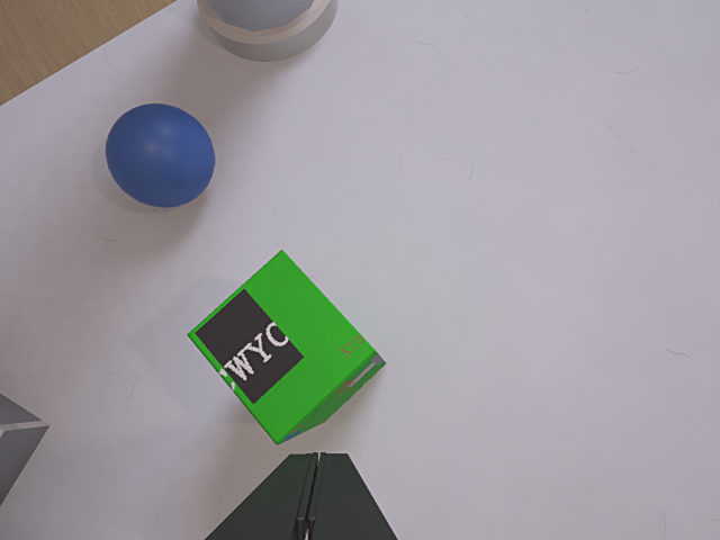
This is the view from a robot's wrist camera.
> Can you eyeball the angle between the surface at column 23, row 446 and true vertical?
0°
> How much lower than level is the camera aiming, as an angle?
76°
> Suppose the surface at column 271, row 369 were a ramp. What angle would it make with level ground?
0°
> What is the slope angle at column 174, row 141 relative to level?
39°
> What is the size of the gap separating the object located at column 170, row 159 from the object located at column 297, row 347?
88 mm
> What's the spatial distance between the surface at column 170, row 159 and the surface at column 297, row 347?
139 mm
